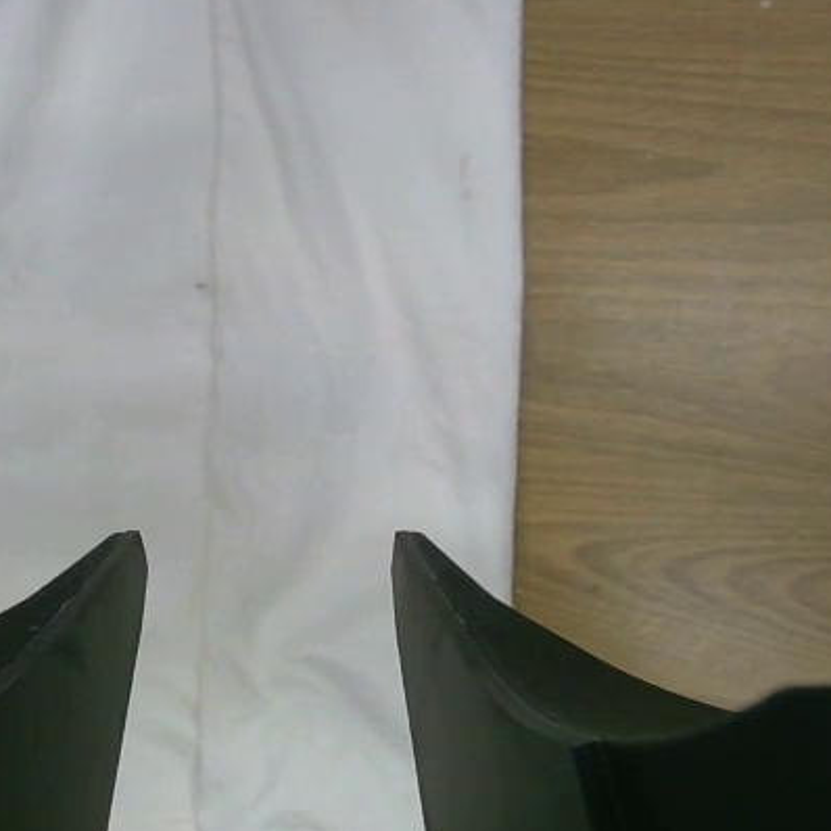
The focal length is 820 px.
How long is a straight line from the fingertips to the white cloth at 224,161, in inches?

About 7.5in

